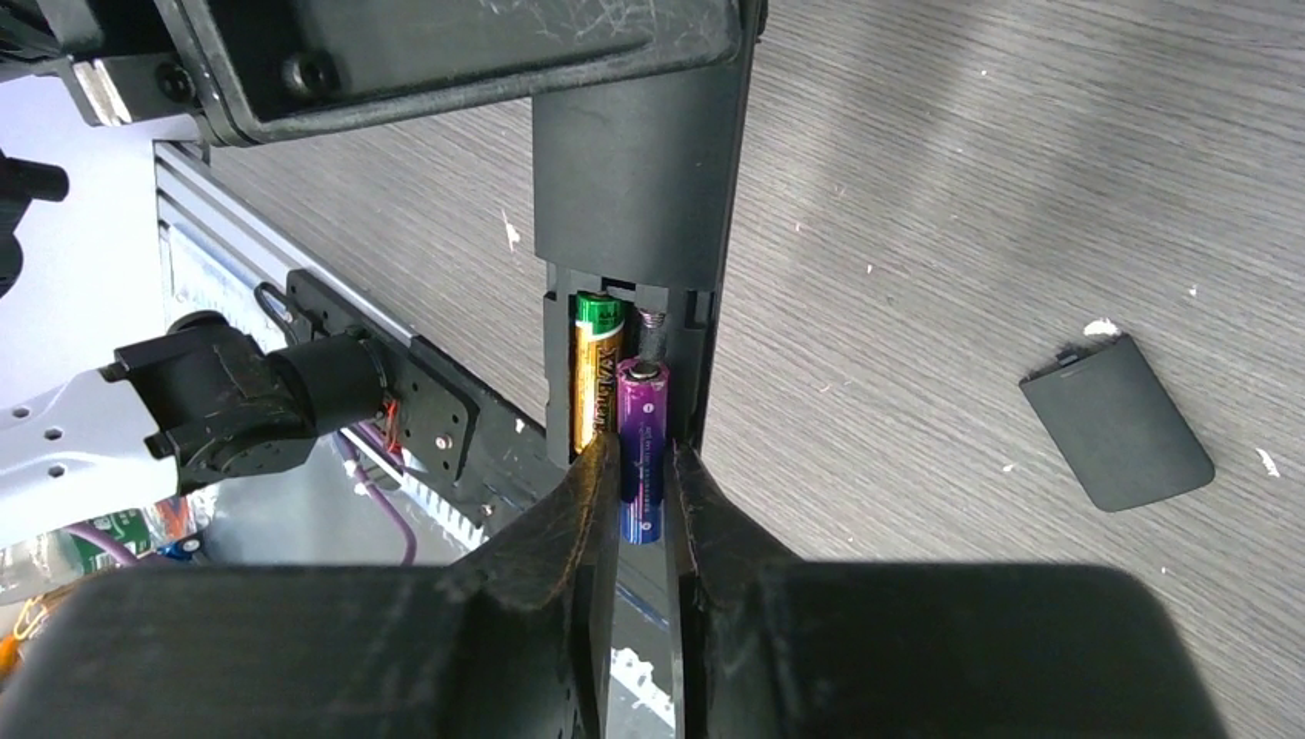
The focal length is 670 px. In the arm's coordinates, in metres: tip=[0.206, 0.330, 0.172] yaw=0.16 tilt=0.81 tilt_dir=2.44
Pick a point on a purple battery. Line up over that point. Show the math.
Purple battery: at (642, 424)
Where the gripper would land: (864, 321)
Offset right in the image ~ 0.004 m
Offset up in the image ~ 0.008 m (measured parallel to the ground, though from here the point appears below the landing spot)
Image right, in the arm's axes = (cos(yaw), sin(yaw)) = (cos(0.16), sin(0.16)) = (0.987, 0.159)
Image up, in the arm's axes = (-sin(yaw), cos(yaw)) = (-0.159, 0.987)
Move = offset right * image right + offset up * image up = 0.004 * (0.987, 0.159) + 0.008 * (-0.159, 0.987) = (0.003, 0.009) m
Target = tip + move = (0.206, 0.330) + (0.003, 0.009) = (0.209, 0.339) m
Distance to move = sqrt(0.003**2 + 0.009**2) = 0.009 m
Lined up before the move (within 0.02 m)? 0.009 < 0.02, so yes
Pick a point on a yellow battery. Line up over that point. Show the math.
Yellow battery: at (593, 377)
Where the gripper would land: (864, 321)
Offset right in the image ~ -0.008 m
Offset up in the image ~ 0.017 m (measured parallel to the ground, though from here the point appears below the landing spot)
Image right, in the arm's axes = (cos(yaw), sin(yaw)) = (cos(0.16), sin(0.16)) = (0.987, 0.159)
Image up, in the arm's axes = (-sin(yaw), cos(yaw)) = (-0.159, 0.987)
Move = offset right * image right + offset up * image up = -0.008 * (0.987, 0.159) + 0.017 * (-0.159, 0.987) = (-0.011, 0.016) m
Target = tip + move = (0.206, 0.330) + (-0.011, 0.016) = (0.195, 0.346) m
Distance to move = sqrt((-0.011)**2 + 0.016**2) = 0.019 m
Lined up before the move (within 0.02 m)? 0.019 < 0.02, so yes
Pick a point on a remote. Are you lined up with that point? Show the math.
Remote: at (631, 170)
Where the gripper would land: (864, 321)
Offset right in the image ~ 0.008 m (measured parallel to the ground, though from here the point appears left of the landing spot)
Offset up in the image ~ 0.060 m
Image right, in the arm's axes = (cos(yaw), sin(yaw)) = (cos(0.16), sin(0.16)) = (0.987, 0.159)
Image up, in the arm's axes = (-sin(yaw), cos(yaw)) = (-0.159, 0.987)
Move = offset right * image right + offset up * image up = 0.008 * (0.987, 0.159) + 0.060 * (-0.159, 0.987) = (-0.002, 0.060) m
Target = tip + move = (0.206, 0.330) + (-0.002, 0.060) = (0.204, 0.390) m
Distance to move = sqrt((-0.002)**2 + 0.060**2) = 0.060 m
Lined up (within 0.02 m)? 0.060 >= 0.02, so no
